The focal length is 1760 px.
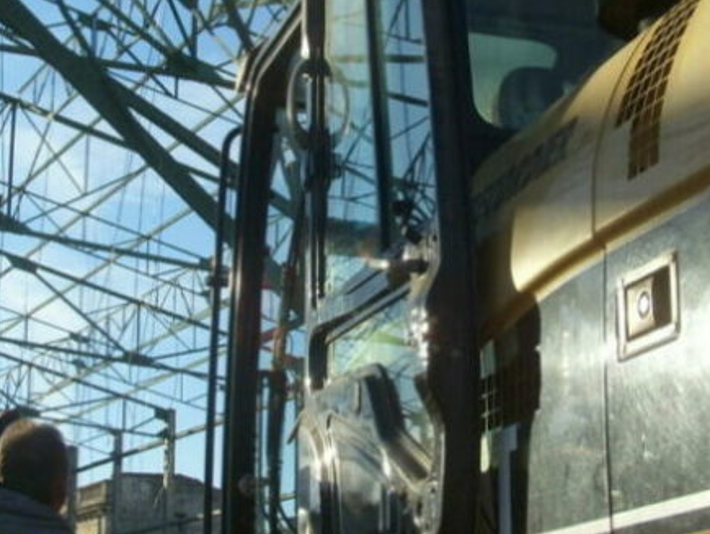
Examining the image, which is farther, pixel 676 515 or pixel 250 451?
pixel 250 451

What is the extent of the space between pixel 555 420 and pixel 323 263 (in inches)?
45.5

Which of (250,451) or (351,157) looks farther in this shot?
(250,451)

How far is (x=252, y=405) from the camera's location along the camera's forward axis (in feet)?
17.2

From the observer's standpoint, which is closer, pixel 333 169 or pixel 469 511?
pixel 469 511

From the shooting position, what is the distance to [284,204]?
17.5 feet

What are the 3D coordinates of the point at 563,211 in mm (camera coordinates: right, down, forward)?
(388, -103, 3285)

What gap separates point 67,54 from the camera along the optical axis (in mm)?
15897

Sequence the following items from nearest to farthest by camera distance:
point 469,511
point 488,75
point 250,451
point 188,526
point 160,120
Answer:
point 469,511 < point 488,75 < point 250,451 < point 160,120 < point 188,526

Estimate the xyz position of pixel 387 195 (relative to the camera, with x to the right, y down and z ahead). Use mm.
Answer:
(70, -154, 3774)

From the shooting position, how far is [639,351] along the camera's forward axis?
2.93 meters

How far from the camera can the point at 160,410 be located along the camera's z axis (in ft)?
91.5

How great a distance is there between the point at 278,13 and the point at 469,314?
50.5 ft

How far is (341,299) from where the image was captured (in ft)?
13.3

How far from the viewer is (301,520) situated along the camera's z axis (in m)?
4.25

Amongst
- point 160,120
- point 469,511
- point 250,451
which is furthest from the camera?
point 160,120

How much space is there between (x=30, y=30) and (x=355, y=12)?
1208 cm

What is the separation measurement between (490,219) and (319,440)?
2.47 ft

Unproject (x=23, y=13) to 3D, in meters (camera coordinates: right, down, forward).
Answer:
(-2.97, -2.27, 15.71)

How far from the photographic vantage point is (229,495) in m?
5.18

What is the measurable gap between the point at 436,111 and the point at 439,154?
9 cm

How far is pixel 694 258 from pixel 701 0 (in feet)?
2.11

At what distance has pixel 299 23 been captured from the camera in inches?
184
